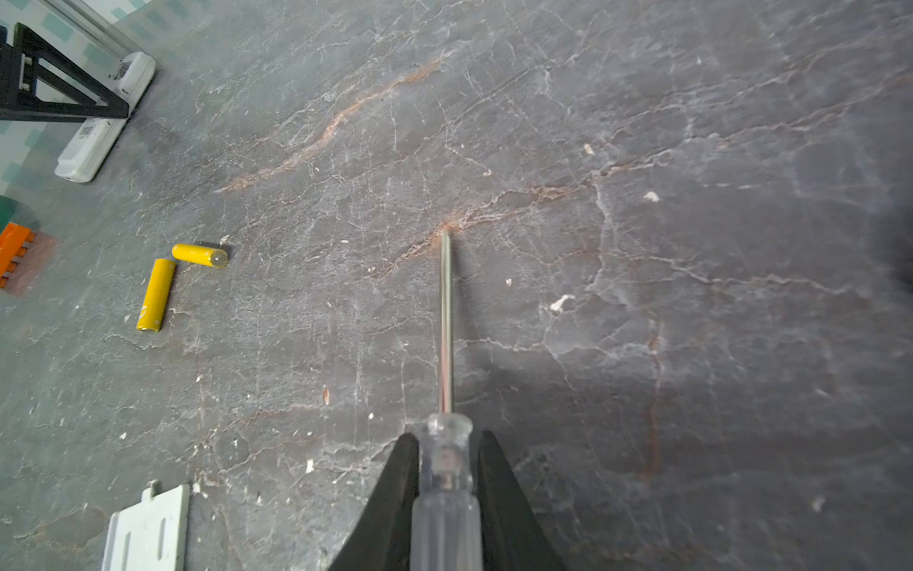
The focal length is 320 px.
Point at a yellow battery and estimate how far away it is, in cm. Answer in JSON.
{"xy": [163, 270], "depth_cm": 20.2}
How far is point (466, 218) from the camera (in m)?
0.138
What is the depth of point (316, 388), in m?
0.138
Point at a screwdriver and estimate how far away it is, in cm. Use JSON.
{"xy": [445, 508], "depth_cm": 7.3}
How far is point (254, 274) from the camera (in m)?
0.178
